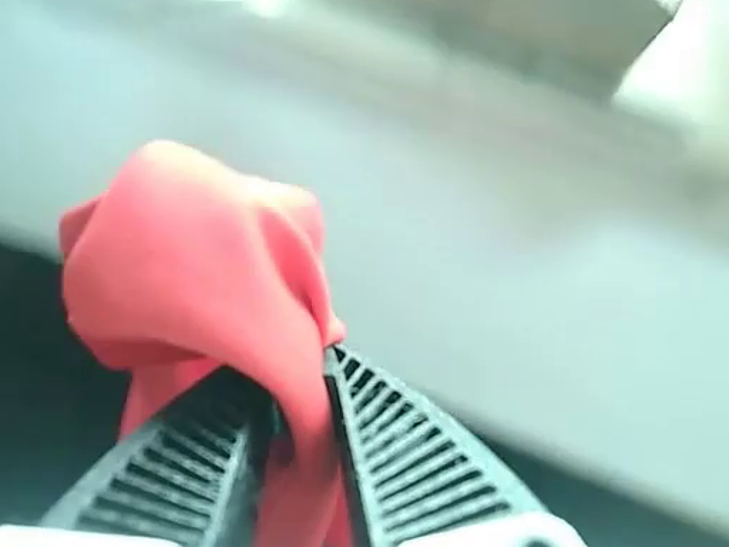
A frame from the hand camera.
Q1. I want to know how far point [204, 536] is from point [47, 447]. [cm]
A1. 37.1

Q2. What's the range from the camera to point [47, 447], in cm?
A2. 40.1

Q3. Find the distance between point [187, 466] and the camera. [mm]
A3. 94

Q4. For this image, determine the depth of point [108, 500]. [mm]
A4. 87

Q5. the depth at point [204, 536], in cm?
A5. 8.4

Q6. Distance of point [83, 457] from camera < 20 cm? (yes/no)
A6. No

